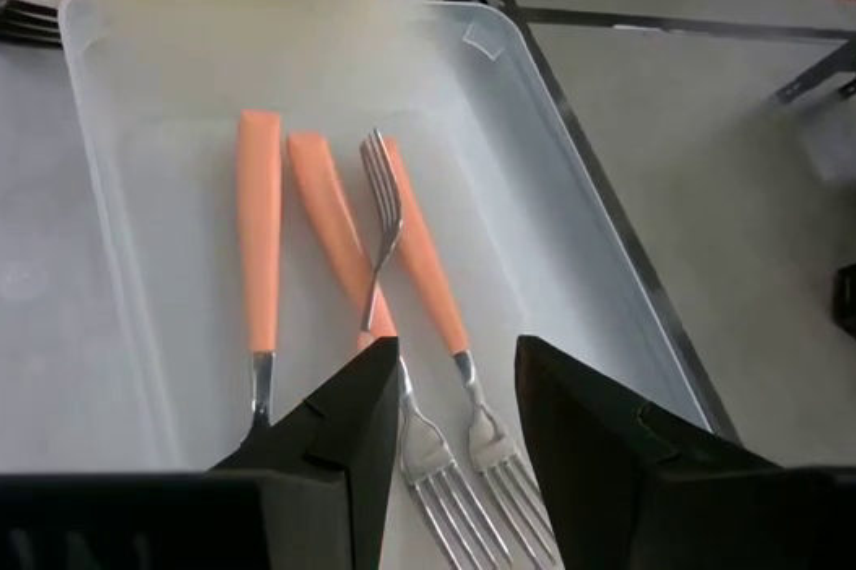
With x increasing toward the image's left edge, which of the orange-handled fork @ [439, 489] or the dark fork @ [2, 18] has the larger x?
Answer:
The dark fork.
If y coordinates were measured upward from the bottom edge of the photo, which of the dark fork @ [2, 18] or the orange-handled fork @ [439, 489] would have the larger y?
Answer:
The dark fork.
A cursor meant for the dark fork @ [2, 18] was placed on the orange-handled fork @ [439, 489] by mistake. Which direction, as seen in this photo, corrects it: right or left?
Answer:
Left.
